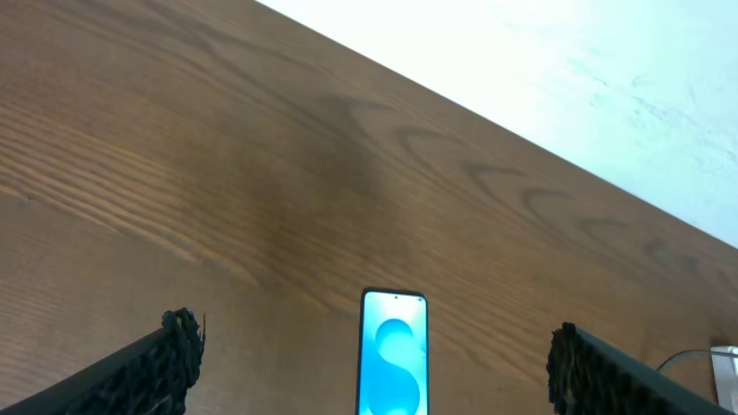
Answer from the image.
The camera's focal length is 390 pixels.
estimated depth of the spot at pixel (315, 116) - 48.7cm.
the spot at pixel (626, 223) depth estimate - 61.0cm.
the spot at pixel (629, 23) vs the spot at pixel (681, 181) closest - The spot at pixel (629, 23).
the spot at pixel (221, 170) z-depth - 42.1cm.
closest between the spot at pixel (294, 80) and the spot at pixel (671, 208) - The spot at pixel (294, 80).
distance the spot at pixel (315, 116) to the spot at pixel (629, 23) - 37.0cm.
